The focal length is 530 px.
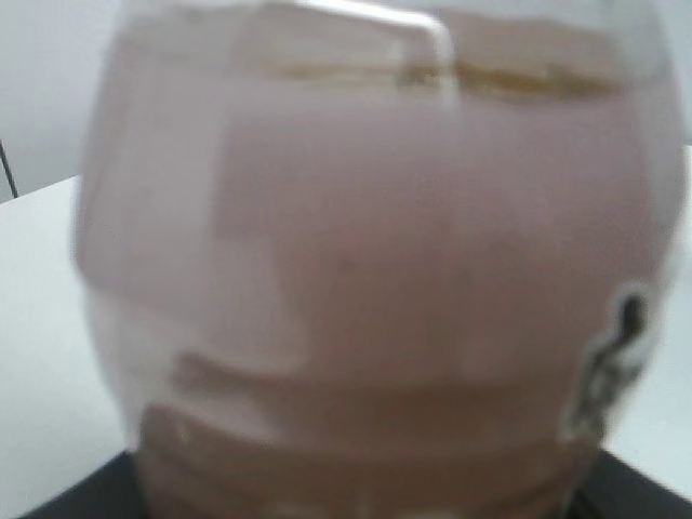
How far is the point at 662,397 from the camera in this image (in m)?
0.221

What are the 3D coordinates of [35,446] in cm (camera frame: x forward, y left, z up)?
(20.0, 11.6, -7.6)

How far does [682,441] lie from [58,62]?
0.459m

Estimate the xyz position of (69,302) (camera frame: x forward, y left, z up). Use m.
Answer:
(0.271, 0.140, -0.031)

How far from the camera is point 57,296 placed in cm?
27.5

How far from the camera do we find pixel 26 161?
0.422 meters

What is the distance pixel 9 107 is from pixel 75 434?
302mm

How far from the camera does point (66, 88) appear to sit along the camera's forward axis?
1.380 feet

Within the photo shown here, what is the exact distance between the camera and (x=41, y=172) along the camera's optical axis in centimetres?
43.0

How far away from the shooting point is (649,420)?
0.211 metres

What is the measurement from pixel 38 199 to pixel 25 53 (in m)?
0.121

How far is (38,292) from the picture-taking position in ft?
0.910

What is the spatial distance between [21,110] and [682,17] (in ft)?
1.588

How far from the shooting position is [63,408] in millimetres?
216

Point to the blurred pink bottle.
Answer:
(368, 271)
